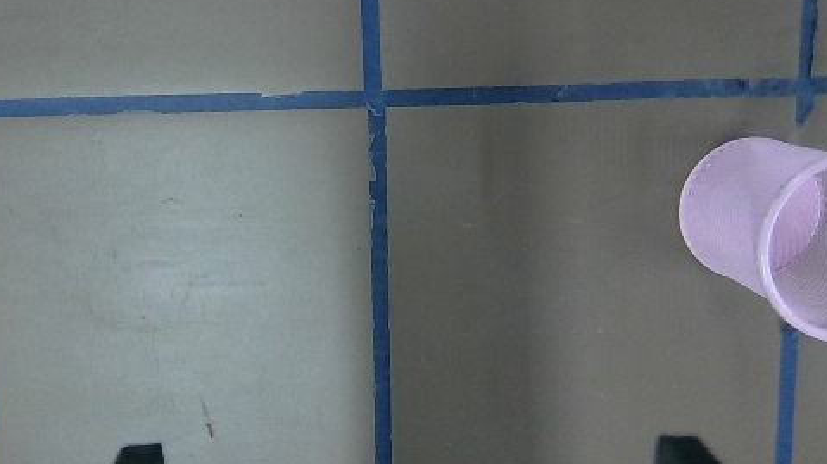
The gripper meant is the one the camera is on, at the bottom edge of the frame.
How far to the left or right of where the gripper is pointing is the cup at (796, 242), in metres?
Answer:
right: 0.243
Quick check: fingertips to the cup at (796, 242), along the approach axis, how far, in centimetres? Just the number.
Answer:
29.6
